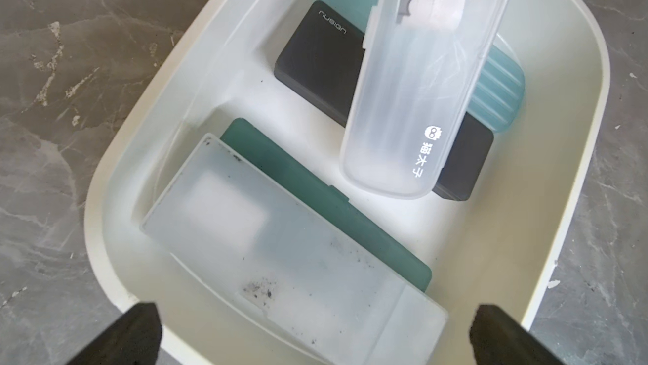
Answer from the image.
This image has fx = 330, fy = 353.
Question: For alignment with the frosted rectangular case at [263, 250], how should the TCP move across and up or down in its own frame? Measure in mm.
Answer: left by 30 mm; down by 71 mm

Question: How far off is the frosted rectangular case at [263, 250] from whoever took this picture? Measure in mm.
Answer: 215 mm

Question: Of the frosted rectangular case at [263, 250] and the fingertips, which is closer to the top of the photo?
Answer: the frosted rectangular case at [263, 250]

